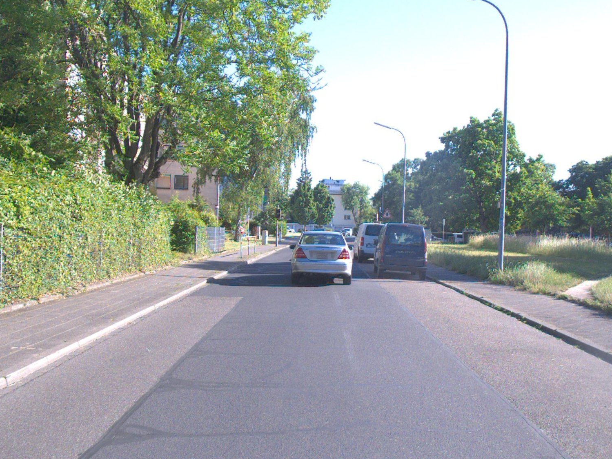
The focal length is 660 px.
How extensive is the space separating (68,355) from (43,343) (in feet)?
1.99

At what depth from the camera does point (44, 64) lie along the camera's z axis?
1631 centimetres

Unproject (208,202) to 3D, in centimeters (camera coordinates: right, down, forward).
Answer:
(-953, -256, 6515)

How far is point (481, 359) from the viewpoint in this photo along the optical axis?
26.5ft

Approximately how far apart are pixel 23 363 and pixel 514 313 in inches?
367

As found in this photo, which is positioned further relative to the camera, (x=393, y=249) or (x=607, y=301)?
(x=393, y=249)

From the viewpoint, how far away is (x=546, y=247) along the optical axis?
4017 cm

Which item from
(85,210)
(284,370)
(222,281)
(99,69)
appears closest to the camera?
(284,370)

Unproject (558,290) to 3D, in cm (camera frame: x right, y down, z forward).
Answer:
(627, 145, 1619)

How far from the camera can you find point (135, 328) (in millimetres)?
10067

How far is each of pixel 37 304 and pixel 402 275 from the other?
46.1 ft

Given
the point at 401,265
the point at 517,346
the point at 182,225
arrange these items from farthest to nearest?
the point at 182,225 > the point at 401,265 > the point at 517,346

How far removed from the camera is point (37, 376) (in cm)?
694

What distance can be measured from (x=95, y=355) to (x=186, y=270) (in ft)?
46.2

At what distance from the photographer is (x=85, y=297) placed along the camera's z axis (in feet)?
43.3

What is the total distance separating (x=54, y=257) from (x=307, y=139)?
122 feet

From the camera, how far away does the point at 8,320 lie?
9.80 m

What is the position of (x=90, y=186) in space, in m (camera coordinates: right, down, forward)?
(-5.01, -0.97, 15.53)

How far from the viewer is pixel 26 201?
11.6 metres

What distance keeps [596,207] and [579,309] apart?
52.8 meters

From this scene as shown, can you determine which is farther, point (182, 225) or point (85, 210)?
point (182, 225)

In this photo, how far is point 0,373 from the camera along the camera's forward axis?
22.2 feet

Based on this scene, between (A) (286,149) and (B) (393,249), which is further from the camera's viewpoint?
(A) (286,149)
